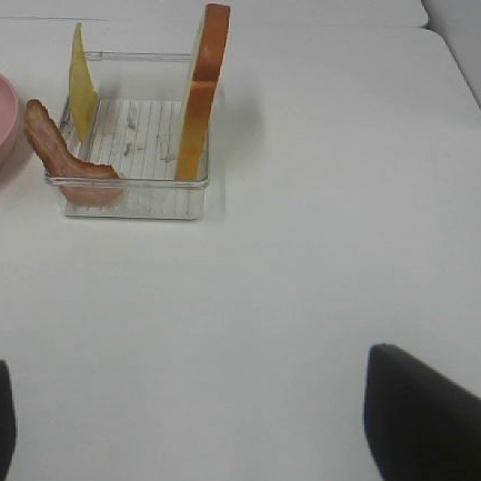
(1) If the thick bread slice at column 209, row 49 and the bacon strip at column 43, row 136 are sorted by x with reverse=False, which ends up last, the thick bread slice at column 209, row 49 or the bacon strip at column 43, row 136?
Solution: the thick bread slice
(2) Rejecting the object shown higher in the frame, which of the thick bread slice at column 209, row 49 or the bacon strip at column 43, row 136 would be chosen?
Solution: the bacon strip
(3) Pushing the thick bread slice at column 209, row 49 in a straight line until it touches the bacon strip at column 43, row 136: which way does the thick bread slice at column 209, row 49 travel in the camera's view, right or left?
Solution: left
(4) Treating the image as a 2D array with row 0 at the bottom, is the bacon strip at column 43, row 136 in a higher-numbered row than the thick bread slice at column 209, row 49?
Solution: no
